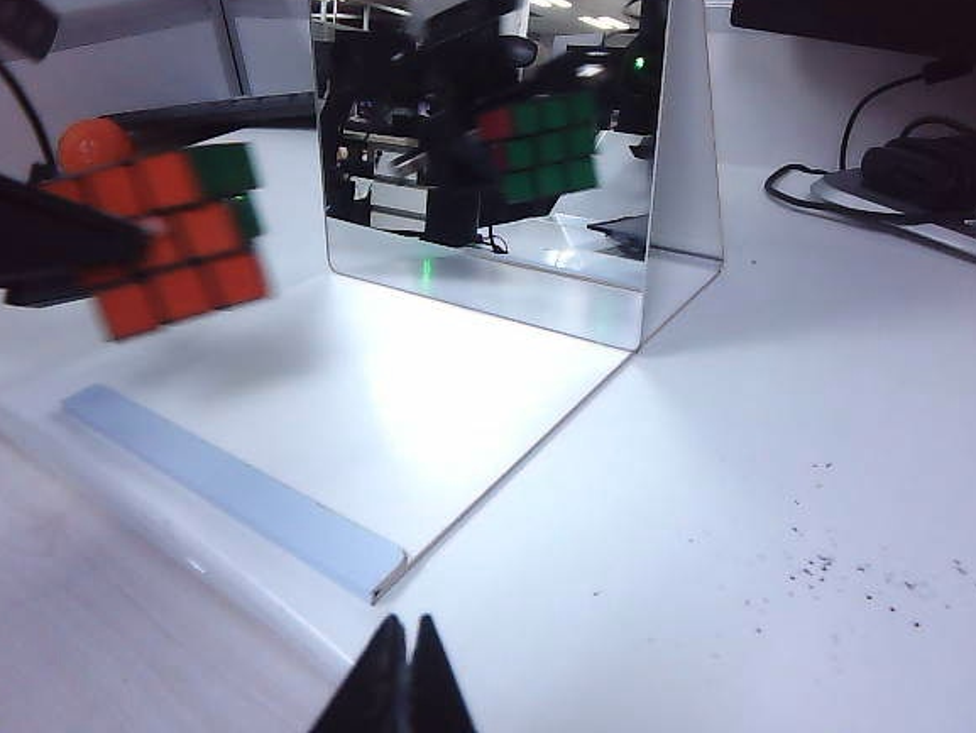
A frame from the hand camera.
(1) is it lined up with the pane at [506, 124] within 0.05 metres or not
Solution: yes
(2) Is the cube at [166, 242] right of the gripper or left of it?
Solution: left
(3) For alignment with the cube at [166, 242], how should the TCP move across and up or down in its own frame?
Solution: left 0.108 metres, then down 0.038 metres
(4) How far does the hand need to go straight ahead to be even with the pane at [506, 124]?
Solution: 0.258 metres
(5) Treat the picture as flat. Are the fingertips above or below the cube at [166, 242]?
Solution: below
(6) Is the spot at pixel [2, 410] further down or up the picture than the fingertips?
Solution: up
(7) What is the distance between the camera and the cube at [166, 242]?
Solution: 0.276 metres
